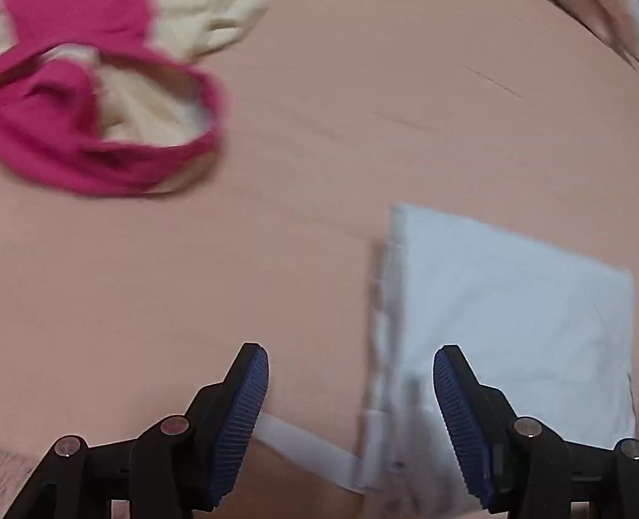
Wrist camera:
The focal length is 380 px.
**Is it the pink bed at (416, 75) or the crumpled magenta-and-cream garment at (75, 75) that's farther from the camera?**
The pink bed

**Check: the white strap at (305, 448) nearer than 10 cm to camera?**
No

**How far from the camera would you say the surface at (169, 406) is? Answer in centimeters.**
15.5 cm

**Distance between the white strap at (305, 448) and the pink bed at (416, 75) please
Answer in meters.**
0.285 m

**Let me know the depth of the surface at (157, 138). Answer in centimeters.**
18.5 cm

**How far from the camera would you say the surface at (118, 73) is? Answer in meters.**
0.174 m

